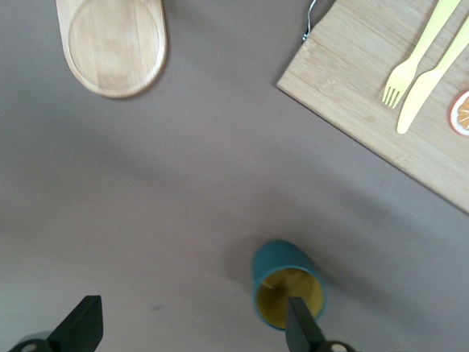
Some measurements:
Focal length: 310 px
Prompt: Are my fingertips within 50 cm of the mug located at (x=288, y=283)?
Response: yes

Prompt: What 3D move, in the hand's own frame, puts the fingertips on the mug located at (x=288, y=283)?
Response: right 11.4 cm, down 8.2 cm, forward 26.6 cm

